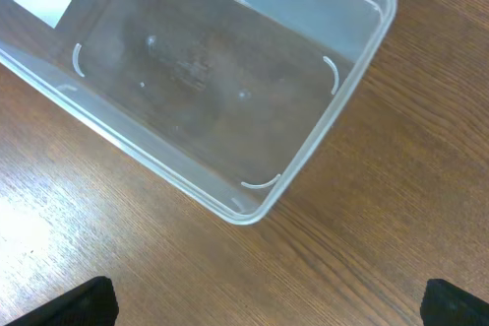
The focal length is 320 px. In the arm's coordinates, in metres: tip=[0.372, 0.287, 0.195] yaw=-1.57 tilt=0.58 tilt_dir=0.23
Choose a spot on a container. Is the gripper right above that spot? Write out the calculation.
Container: at (211, 82)
Where the gripper would land: (300, 244)
Error right in the picture ≈ -0.089 m
Error up in the picture ≈ 0.162 m
Picture right, in the arm's axes = (cos(yaw), sin(yaw)) = (cos(-1.57), sin(-1.57)) = (0.001, -1.000)
Picture up, in the arm's axes = (-sin(yaw), cos(yaw)) = (1.000, 0.001)
Move = error right · picture right + error up · picture up = -0.089 · (0.001, -1.000) + 0.162 · (1.000, 0.001) = (0.162, 0.089) m
Target = tip + move = (0.372, 0.287) + (0.162, 0.089) = (0.534, 0.376) m
Distance to move = √(0.162² + 0.089²) = 0.185 m
Lined up (within 0.02 m)? 0.185 ≥ 0.02, so no
